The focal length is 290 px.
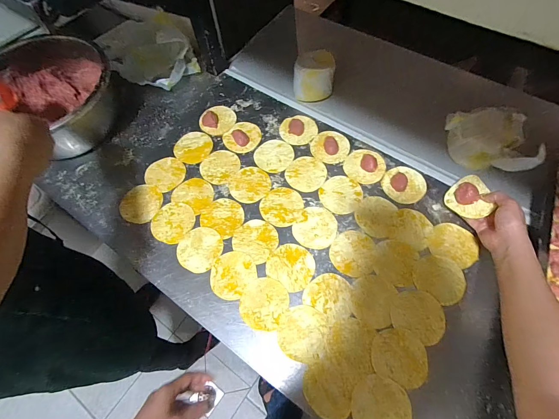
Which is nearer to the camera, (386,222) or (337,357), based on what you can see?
(337,357)

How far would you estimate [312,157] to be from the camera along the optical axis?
0.618 m

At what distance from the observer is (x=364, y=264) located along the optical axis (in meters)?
0.513

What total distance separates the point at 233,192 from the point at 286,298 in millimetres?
233

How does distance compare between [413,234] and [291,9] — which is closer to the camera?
[413,234]

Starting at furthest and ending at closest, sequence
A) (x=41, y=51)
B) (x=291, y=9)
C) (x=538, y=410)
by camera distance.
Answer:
(x=291, y=9)
(x=41, y=51)
(x=538, y=410)

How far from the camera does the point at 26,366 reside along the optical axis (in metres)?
0.500

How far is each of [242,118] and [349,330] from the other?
49.4 cm

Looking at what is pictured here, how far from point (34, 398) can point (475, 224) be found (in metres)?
1.599

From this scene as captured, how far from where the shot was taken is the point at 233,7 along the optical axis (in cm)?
81.7

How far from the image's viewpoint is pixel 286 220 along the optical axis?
555 millimetres

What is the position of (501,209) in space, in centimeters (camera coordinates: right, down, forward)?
(34.7, 0.0, 45.5)

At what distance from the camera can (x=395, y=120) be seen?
86.7cm

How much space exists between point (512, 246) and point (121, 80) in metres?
0.830

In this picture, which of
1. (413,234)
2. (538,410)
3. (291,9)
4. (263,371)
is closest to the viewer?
(538,410)

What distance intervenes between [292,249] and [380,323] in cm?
18.9

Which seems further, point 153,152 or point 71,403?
point 71,403

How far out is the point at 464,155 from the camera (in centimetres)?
57.9

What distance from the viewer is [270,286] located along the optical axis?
503mm

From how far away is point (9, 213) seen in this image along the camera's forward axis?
0.320m

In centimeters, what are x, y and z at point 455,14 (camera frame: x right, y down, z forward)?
(24.3, -26.9, 40.0)

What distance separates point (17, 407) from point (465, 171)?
1.713 m

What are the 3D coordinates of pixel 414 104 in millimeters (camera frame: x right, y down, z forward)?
(386, -298, 826)
